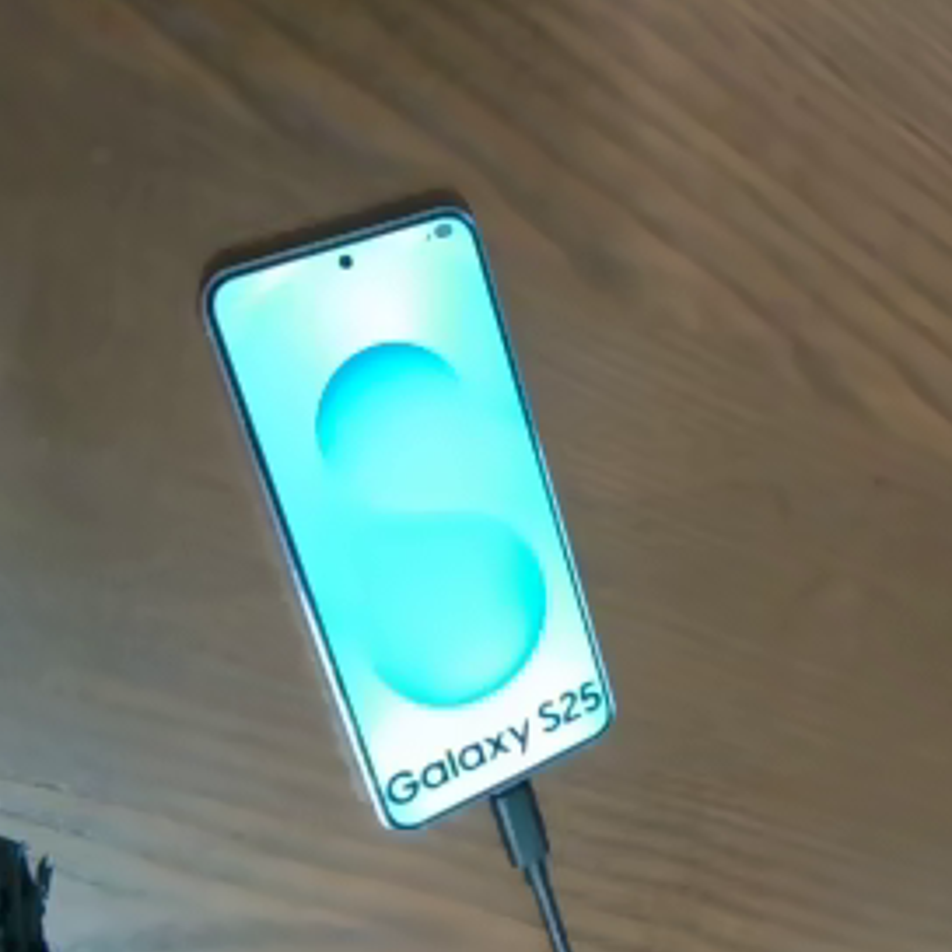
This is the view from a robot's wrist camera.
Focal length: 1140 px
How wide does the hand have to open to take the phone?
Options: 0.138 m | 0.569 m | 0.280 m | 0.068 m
0.068 m
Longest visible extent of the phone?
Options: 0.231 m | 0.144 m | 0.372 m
0.144 m
